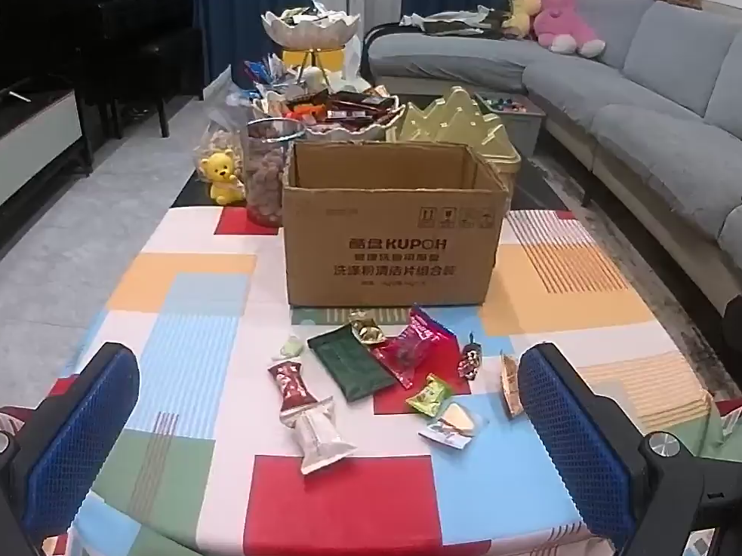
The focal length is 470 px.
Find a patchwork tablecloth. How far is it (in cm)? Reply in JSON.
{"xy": [334, 501], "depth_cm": 32.2}
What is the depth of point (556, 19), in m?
2.256
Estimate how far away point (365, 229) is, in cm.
47.0
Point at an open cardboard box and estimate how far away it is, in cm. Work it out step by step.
Location: (392, 231)
Edge pixels: (282, 225), (501, 225)
Span in the image = 501 - 282 = 219 px
Actual span ≈ 23.0 cm
Distance from the camera = focal length * actual span / span in the image = 470 * 23.0 / 219 = 49.4 cm
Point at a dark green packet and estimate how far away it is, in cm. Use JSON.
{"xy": [350, 366], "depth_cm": 44.3}
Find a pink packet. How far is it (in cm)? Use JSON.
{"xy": [412, 343], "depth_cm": 43.8}
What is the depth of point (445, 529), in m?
0.294
